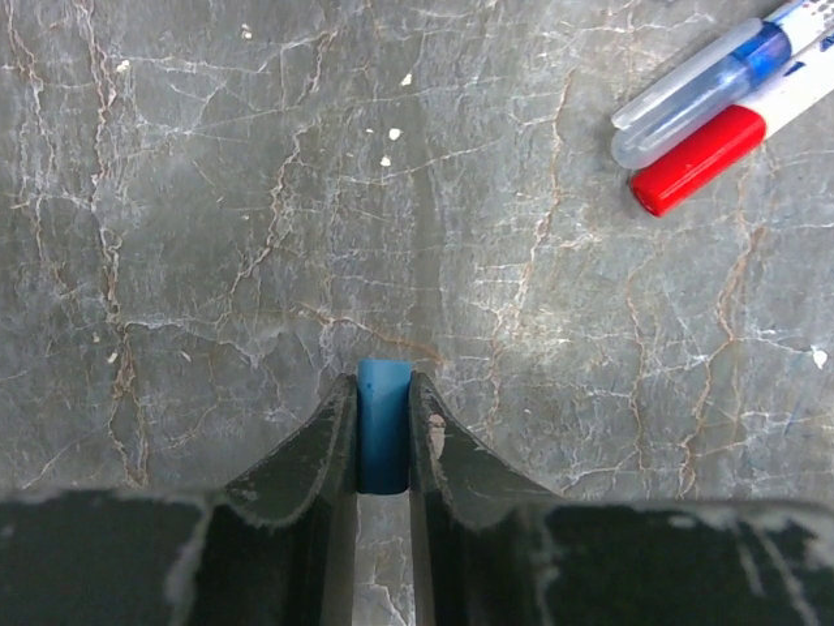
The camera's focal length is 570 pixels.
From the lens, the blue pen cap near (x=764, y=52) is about 5 inches away.
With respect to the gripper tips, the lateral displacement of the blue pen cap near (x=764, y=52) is 3 inches right.
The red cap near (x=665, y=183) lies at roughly 5 inches from the camera.
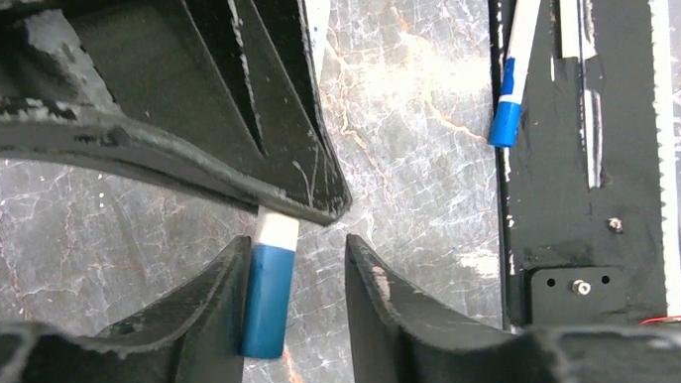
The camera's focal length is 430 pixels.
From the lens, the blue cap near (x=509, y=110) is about 12 inches away.
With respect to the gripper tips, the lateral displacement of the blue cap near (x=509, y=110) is 6 inches right.
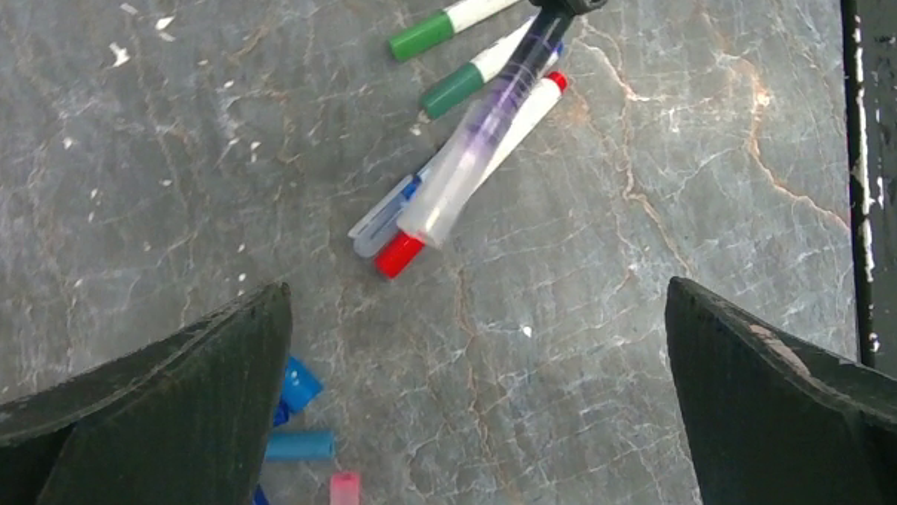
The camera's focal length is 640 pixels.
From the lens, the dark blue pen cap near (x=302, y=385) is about 11 inches away.
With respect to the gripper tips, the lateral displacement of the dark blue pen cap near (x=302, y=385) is 3 inches left.
